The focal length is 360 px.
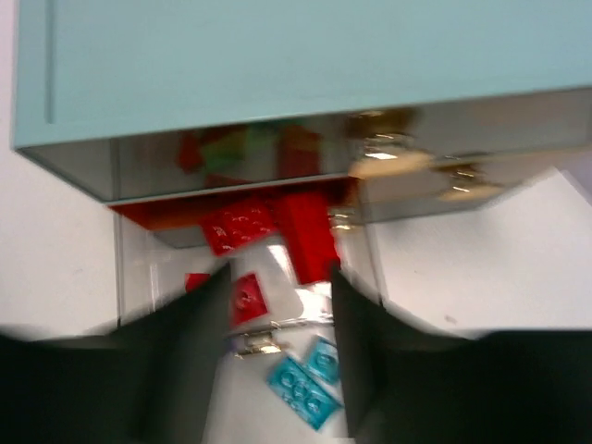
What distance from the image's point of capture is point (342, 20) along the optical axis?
165 millimetres

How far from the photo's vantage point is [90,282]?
0.358 meters

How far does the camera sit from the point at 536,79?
0.162 metres

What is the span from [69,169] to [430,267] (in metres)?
0.330

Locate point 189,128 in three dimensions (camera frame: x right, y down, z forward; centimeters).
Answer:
(-4.4, -4.1, 14.9)

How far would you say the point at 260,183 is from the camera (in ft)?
0.734

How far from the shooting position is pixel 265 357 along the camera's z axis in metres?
0.348

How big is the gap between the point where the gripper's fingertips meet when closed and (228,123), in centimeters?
6.4

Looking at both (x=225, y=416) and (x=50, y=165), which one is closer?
(x=50, y=165)

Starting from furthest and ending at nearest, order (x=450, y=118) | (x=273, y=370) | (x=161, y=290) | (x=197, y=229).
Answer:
(x=161, y=290), (x=273, y=370), (x=197, y=229), (x=450, y=118)

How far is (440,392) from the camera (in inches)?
1.42

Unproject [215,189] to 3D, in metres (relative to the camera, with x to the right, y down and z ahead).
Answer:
(-0.050, -0.023, 0.221)

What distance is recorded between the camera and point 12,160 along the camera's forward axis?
0.385m

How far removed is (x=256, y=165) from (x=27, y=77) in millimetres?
106

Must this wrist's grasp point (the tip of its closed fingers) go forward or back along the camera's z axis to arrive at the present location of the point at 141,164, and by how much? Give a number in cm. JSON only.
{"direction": "forward", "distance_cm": 2.5}

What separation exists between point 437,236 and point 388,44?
0.866 ft

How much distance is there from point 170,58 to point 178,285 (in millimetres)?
251

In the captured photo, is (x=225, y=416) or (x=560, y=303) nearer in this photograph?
(x=225, y=416)

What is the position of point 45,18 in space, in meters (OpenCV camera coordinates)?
(-0.110, -0.092, 0.157)

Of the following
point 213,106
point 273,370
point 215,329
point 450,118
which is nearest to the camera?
point 215,329

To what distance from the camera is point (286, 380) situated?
0.329m

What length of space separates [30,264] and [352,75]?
0.369m

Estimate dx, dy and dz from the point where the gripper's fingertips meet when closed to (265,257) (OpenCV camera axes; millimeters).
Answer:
(-26, 14, 222)

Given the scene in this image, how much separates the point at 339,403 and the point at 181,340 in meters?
0.039

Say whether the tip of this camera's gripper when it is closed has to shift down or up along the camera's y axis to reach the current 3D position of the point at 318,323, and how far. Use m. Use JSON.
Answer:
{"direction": "down", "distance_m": 0.078}

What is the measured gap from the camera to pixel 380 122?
0.170m

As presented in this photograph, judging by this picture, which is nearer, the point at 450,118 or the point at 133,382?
the point at 133,382
